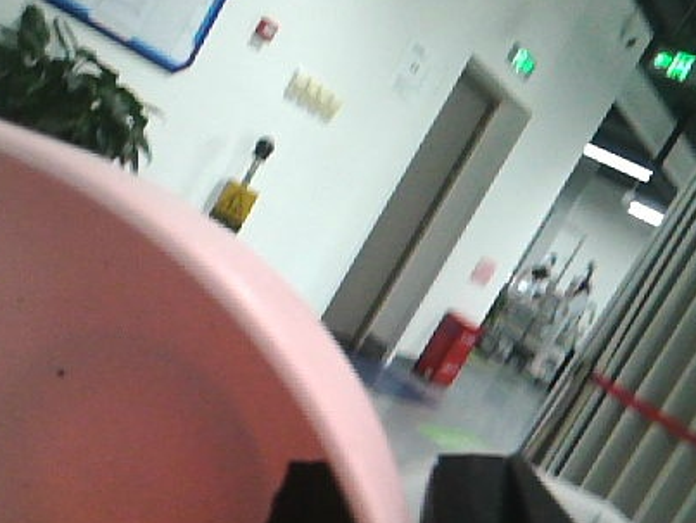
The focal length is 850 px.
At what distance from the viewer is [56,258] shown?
13.6 centimetres

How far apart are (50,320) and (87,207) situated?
27 millimetres

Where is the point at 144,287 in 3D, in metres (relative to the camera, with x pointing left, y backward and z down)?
(0.032, -0.138, 0.004)

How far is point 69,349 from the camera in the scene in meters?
0.148

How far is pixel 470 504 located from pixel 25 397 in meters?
0.086

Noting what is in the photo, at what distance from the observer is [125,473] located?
0.501 ft

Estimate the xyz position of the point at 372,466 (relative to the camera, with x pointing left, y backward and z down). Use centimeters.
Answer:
(-0.3, -9.6, 2.3)

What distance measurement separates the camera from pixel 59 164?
4.19 inches

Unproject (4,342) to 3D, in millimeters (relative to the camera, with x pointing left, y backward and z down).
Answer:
(58, -147, 14)

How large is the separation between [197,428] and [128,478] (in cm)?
1.7

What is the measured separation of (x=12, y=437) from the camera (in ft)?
0.504

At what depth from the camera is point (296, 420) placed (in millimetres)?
138

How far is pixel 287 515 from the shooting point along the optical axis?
0.328ft

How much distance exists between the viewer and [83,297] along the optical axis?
5.56 inches

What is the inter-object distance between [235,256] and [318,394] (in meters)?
0.024

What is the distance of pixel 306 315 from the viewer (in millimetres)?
116

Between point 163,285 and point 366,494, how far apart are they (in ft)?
0.192
